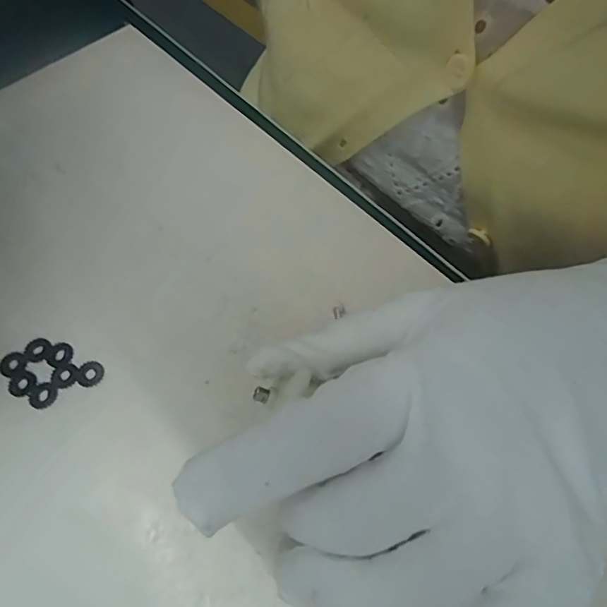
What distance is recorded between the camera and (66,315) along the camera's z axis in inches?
8.90

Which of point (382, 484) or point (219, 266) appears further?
point (219, 266)

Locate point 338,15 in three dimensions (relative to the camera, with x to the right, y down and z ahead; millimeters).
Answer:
(14, -118, 214)

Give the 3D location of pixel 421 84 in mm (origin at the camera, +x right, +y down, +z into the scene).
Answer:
(49, -91, 219)

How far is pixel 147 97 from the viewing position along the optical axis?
11.59 inches

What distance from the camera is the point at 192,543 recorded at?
17.7 cm

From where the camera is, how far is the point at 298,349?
0.576 feet

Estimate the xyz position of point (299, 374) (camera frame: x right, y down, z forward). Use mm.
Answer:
(-1, 23, 167)

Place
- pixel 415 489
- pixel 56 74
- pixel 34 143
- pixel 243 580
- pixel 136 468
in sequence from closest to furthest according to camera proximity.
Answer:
1. pixel 415 489
2. pixel 243 580
3. pixel 136 468
4. pixel 34 143
5. pixel 56 74

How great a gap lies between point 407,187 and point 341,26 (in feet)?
0.275

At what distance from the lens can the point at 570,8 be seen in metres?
0.179

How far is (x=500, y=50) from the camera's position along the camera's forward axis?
7.87 inches

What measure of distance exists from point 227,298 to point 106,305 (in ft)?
0.175

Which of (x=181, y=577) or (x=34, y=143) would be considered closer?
(x=181, y=577)

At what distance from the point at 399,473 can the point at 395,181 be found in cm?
17.0

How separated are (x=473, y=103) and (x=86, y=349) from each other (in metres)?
0.188

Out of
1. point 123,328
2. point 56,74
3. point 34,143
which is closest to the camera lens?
point 123,328

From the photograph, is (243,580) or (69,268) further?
(69,268)

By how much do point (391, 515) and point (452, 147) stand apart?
0.538 ft

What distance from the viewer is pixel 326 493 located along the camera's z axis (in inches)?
5.72

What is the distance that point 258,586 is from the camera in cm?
17.0

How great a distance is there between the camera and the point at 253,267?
0.231 meters

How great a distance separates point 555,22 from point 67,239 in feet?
0.729
